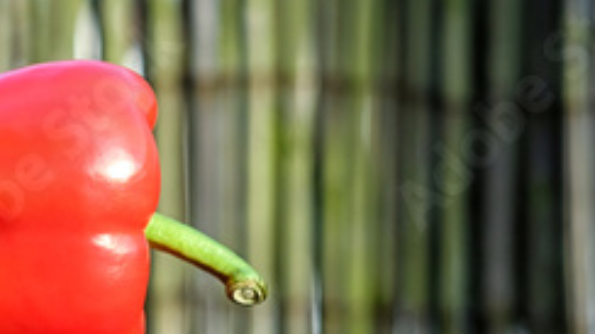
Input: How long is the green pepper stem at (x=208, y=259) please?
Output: 34 millimeters
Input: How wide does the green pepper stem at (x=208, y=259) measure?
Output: 8 millimeters
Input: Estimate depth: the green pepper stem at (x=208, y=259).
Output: 476 millimeters
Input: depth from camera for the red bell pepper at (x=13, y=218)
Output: 470 millimeters
